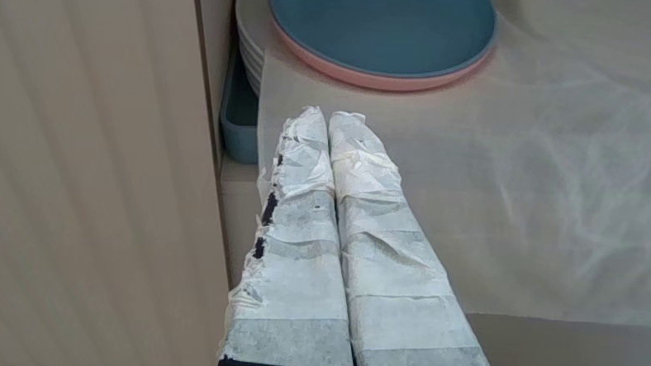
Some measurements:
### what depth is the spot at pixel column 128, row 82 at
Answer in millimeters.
About 319mm

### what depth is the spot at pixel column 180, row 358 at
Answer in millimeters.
About 600mm

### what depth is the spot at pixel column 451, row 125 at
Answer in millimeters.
About 407mm

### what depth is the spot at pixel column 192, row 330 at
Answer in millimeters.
About 550mm

